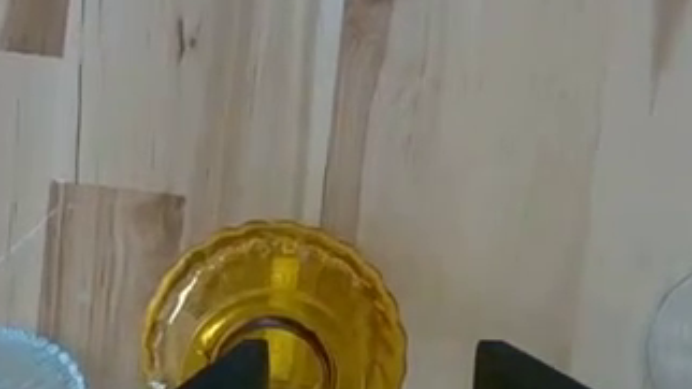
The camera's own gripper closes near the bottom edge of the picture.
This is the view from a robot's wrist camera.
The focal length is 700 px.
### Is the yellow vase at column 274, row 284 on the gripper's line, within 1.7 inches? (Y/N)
Y.

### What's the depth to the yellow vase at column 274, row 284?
6 inches.

